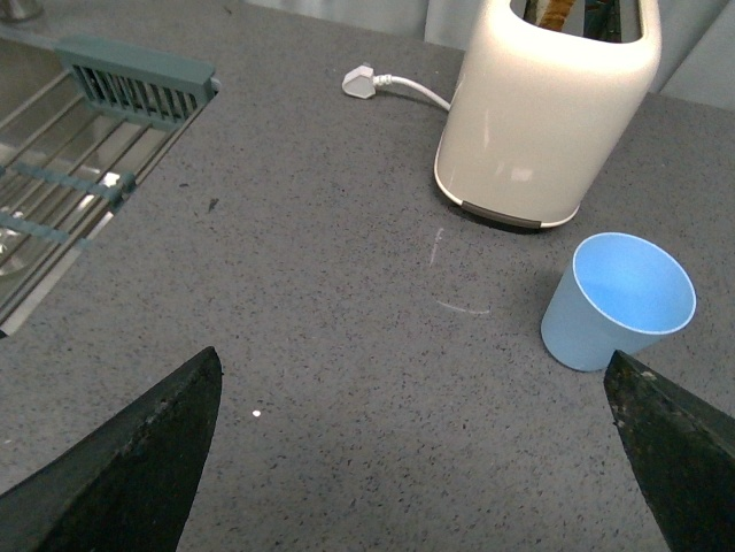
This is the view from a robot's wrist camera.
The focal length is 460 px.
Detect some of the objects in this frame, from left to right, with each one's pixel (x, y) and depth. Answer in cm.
1. gray dish rack: [71, 153]; 51.9 cm
2. white power plug: [362, 82]; 50.8 cm
3. light blue cup: [624, 292]; 33.5 cm

